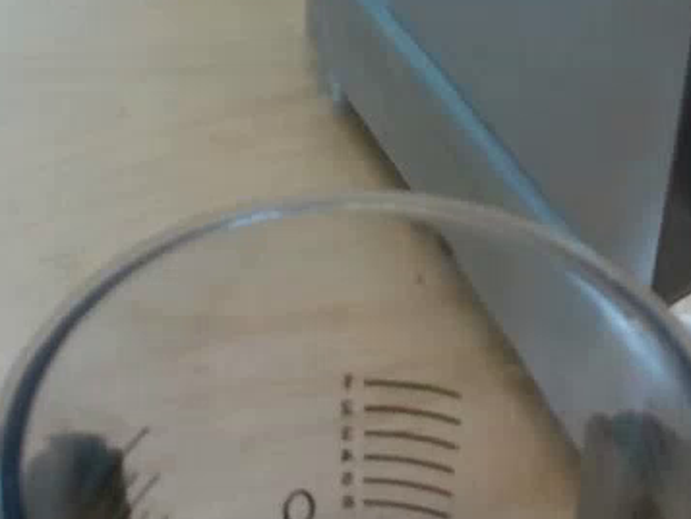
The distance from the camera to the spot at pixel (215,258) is one hundred one millimetres.
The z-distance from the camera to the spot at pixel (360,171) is three hundred eight millimetres.
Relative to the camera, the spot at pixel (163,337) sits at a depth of one hundred two millimetres.
